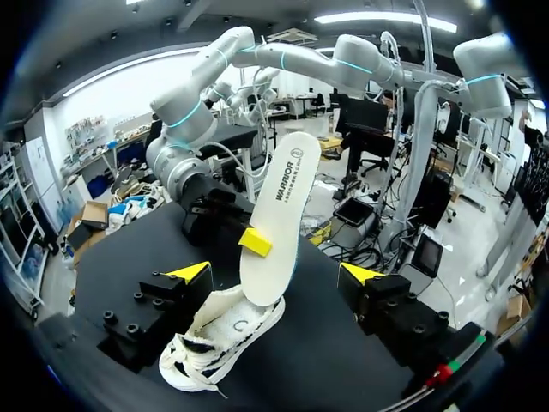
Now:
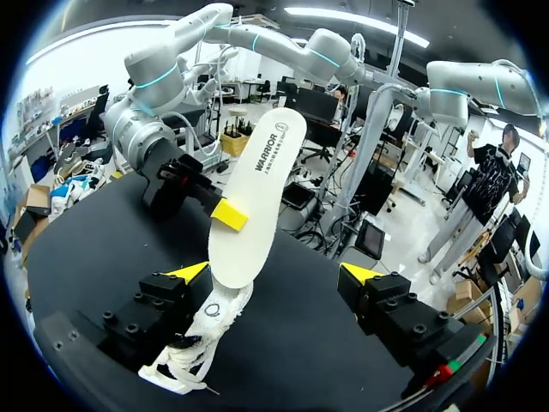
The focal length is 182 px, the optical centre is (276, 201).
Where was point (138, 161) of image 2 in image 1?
[178, 194]
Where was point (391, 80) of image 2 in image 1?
[430, 76]
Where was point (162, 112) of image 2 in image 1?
[199, 145]
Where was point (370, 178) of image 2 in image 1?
[426, 187]
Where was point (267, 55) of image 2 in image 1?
[297, 71]
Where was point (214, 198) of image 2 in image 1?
[241, 228]
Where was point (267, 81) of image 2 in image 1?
[319, 95]
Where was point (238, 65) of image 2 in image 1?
[288, 81]
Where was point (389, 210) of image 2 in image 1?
[449, 220]
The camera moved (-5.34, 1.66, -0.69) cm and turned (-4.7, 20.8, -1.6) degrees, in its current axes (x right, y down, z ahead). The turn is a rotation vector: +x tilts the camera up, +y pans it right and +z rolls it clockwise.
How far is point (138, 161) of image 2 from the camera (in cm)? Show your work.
Same point in image 1: (178, 194)
Lens distortion: too large to triangulate
Estimated depth ≈ 22.3 cm
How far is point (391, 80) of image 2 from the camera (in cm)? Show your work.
Same point in image 1: (430, 76)
Lens distortion: too large to triangulate
Estimated depth ≈ 60.3 cm
